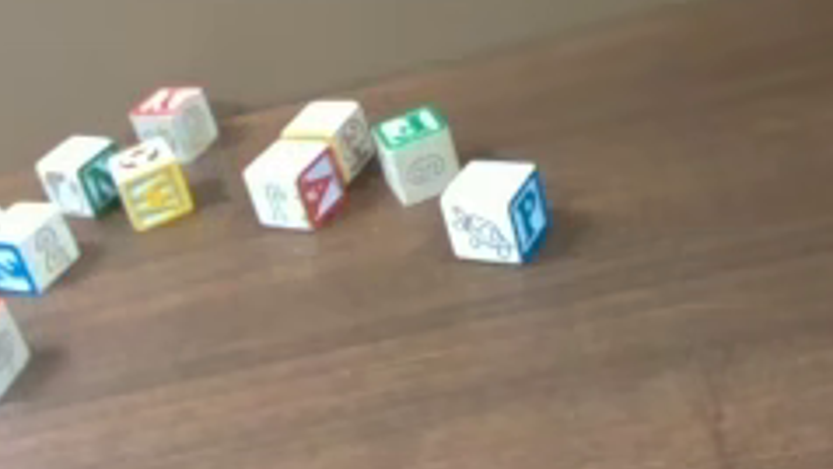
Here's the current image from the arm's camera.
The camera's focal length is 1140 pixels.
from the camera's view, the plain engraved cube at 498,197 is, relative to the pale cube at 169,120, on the right.
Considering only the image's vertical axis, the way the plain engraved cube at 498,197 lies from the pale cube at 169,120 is down.
